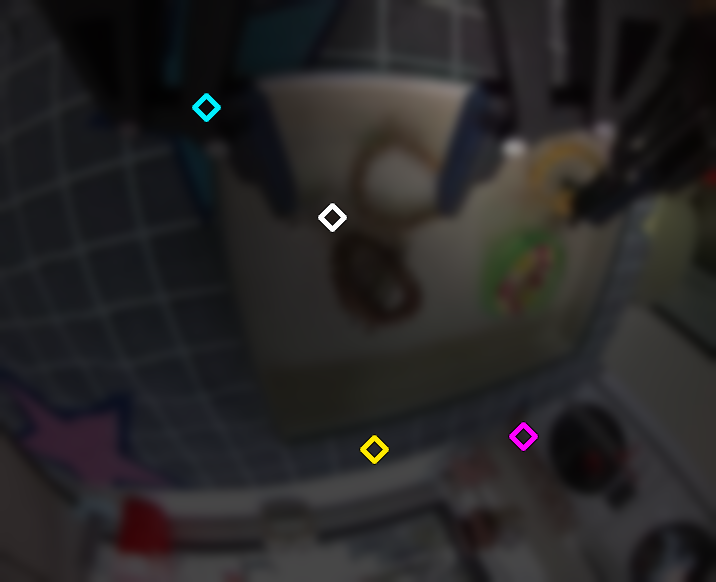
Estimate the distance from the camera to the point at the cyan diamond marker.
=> about 0.060 m
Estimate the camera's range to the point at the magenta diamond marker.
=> about 1.581 m
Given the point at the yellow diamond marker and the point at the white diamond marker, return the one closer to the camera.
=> the point at the white diamond marker
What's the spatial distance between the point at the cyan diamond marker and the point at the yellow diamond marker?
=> about 0.310 m
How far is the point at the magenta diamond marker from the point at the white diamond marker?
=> about 1.947 m
